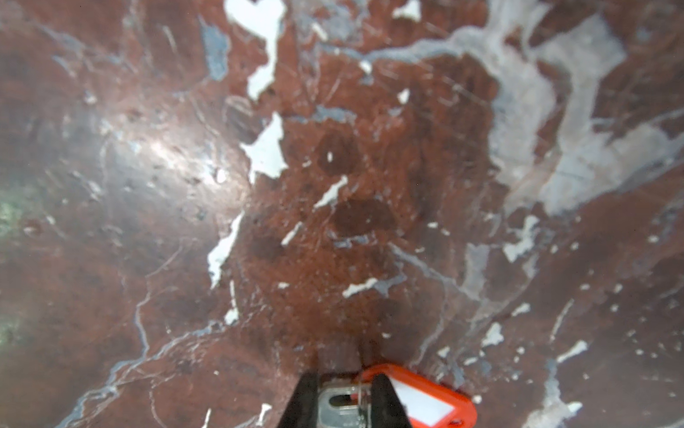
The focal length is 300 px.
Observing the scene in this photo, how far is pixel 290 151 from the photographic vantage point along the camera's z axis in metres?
0.066

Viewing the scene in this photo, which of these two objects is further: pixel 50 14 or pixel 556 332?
pixel 556 332

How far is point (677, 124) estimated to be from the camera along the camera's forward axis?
6.5 centimetres

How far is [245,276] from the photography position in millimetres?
81

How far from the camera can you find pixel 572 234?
3.03 inches

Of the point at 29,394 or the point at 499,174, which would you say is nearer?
the point at 499,174

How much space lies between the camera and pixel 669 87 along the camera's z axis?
6.2 cm

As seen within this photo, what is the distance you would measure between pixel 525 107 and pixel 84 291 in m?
0.118

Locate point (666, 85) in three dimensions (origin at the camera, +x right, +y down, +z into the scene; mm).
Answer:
(66, -24, 62)

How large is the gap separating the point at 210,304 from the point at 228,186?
3.5 centimetres

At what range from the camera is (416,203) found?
0.072 metres

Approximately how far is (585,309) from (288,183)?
0.091m

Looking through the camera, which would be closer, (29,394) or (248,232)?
(248,232)

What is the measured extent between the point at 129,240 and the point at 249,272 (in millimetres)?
30

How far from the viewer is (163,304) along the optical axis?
8.4 centimetres

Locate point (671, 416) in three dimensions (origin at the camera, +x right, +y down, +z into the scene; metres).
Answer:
(0.122, 0.070, 0.112)

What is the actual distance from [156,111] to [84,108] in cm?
1.5

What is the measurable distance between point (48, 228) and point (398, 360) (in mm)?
102

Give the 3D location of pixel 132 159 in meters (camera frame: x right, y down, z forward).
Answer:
(-0.046, -0.011, 0.066)

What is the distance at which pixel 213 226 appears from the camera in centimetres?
7.4

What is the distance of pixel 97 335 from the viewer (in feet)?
0.293
